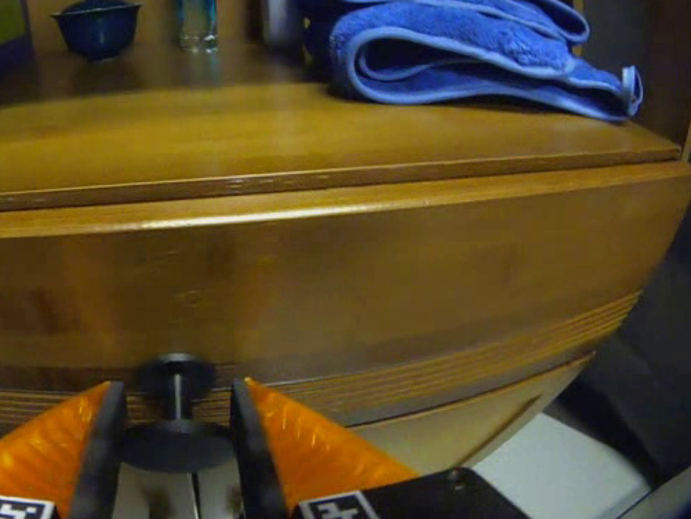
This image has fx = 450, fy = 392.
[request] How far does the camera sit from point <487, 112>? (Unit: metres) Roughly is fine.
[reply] 0.20 metres
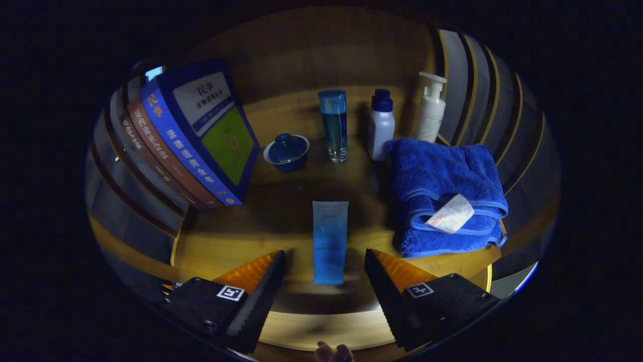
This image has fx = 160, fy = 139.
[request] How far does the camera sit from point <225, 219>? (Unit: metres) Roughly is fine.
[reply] 0.23 metres
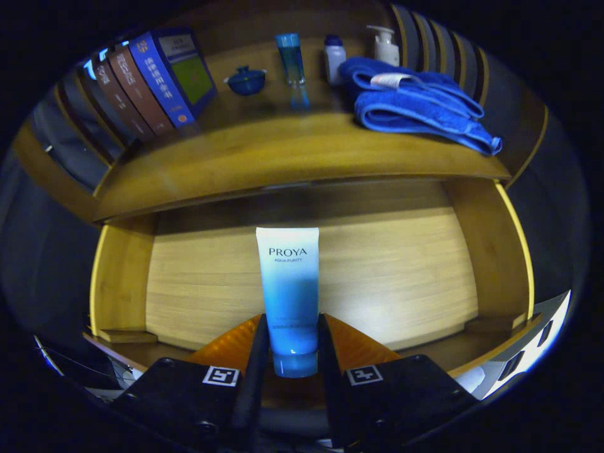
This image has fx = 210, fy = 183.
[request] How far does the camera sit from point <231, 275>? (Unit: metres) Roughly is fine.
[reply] 0.26 metres
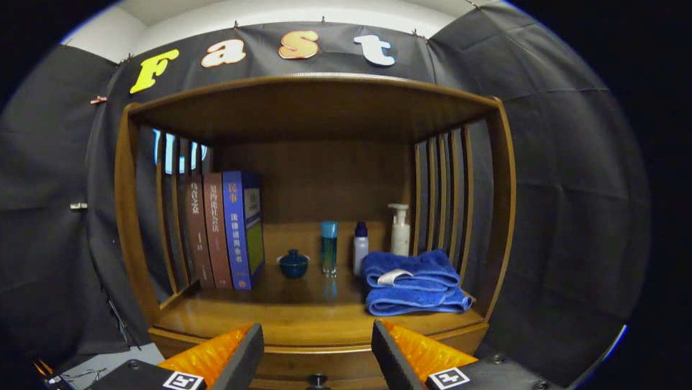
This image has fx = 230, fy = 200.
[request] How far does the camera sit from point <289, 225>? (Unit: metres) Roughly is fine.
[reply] 0.59 metres
